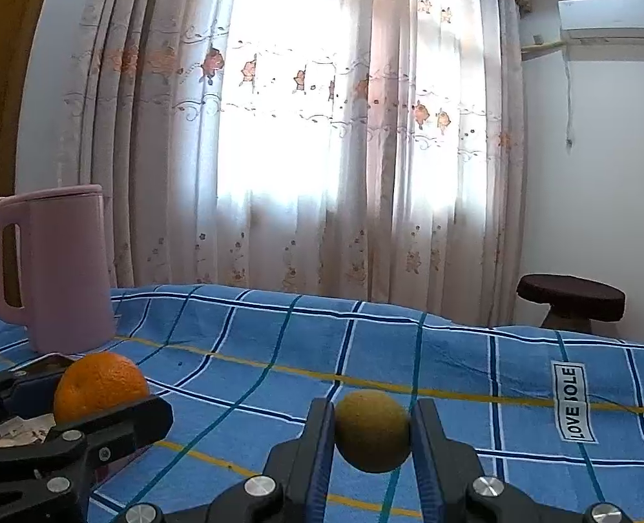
Is it the case that the orange @ column 100, row 385 lies farther from the camera than point column 288, row 235? -> Nope.
How far does the small round brownish-green fruit @ column 373, row 430 lie from the point of view of this shot? Roughly is fine. Say it as you would aloud. -> Four inches.
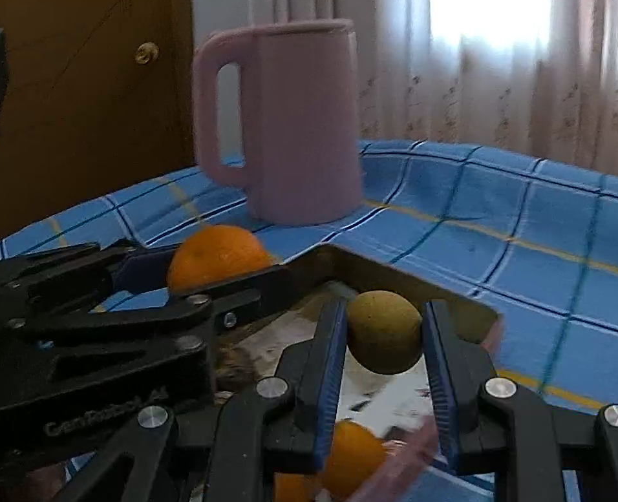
Is it the case that point column 580, row 369 lies farther from the camera than the small brown-green fruit @ column 383, row 331? -> Yep.
How far does point column 337, row 234 lie from the point of view of this shot? Roughly is fine. Say it as you would aloud. -> Sixteen inches.
